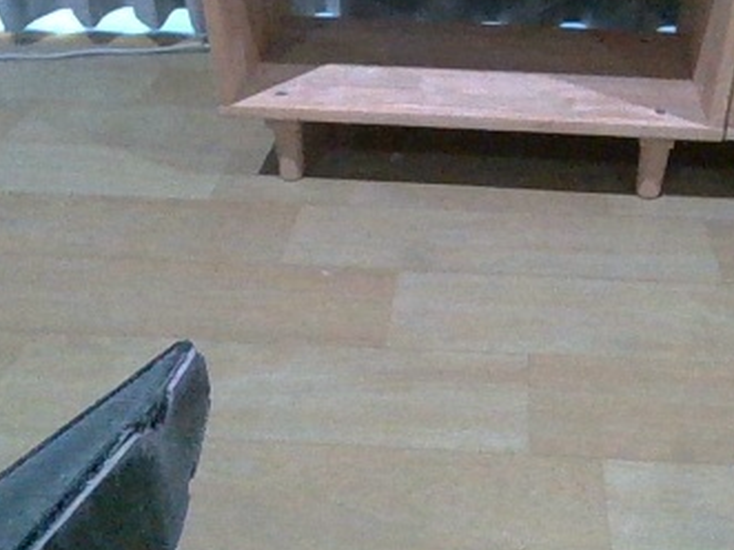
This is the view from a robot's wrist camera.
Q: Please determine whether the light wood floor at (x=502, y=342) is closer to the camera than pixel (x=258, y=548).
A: No
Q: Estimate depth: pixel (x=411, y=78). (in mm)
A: 1140mm
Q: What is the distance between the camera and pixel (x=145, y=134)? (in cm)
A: 129cm
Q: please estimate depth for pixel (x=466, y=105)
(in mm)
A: 1073mm
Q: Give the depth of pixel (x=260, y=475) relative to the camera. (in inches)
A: 31in
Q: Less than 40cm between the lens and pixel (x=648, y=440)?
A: No
